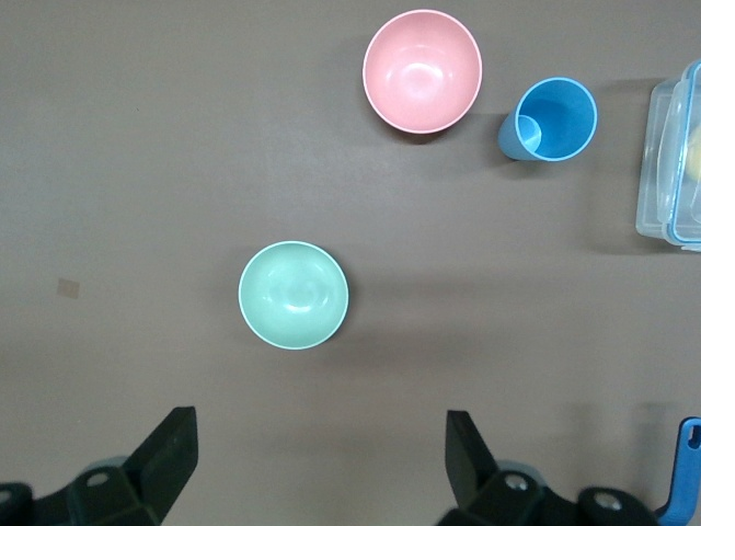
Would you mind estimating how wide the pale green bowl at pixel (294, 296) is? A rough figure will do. 5 inches
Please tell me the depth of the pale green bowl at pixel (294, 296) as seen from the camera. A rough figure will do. 22 inches
